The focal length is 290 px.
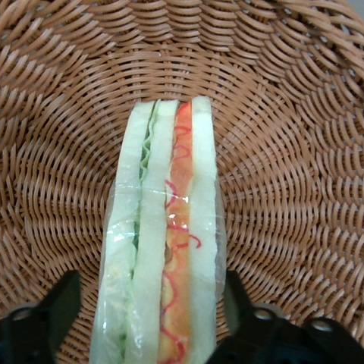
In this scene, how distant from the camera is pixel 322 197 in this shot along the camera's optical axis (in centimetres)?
20.5

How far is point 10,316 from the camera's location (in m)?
0.11

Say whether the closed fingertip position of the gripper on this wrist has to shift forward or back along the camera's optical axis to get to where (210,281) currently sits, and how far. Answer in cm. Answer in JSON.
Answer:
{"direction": "back", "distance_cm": 3.9}

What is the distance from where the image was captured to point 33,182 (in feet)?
0.68

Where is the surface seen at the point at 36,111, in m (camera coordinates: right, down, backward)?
(-0.098, -0.048, -0.197)

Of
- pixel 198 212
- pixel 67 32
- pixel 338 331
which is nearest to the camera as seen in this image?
pixel 338 331

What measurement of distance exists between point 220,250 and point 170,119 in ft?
0.24

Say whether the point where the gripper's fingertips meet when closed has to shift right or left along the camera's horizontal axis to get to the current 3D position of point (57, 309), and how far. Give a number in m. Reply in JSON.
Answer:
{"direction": "left", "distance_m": 0.037}

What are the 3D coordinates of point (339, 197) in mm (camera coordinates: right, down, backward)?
(103, 10, -193)

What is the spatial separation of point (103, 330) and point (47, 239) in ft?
0.41

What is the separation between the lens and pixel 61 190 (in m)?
0.21

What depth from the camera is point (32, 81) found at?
18.0 centimetres

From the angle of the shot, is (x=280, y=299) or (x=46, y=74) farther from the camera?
(x=280, y=299)

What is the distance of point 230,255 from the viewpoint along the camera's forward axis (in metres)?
0.21

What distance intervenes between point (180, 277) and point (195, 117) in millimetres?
84

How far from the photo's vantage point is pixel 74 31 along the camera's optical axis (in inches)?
6.59

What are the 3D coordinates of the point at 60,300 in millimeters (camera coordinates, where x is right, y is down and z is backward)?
(-52, 51, -123)

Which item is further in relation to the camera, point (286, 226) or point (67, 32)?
point (286, 226)

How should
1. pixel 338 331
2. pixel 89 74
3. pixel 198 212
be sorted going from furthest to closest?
pixel 89 74
pixel 198 212
pixel 338 331

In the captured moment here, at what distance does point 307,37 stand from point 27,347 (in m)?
0.18

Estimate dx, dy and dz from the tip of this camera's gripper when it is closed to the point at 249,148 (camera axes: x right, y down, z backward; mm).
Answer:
(60, -77, -32)

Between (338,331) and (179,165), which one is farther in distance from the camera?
(179,165)

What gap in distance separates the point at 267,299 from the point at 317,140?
0.404 feet

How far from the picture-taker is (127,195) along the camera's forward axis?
13.8 cm

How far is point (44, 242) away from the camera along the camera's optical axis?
21.6 cm

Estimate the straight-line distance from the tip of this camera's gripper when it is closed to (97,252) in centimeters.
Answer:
7.1

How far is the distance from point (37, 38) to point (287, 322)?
186 millimetres
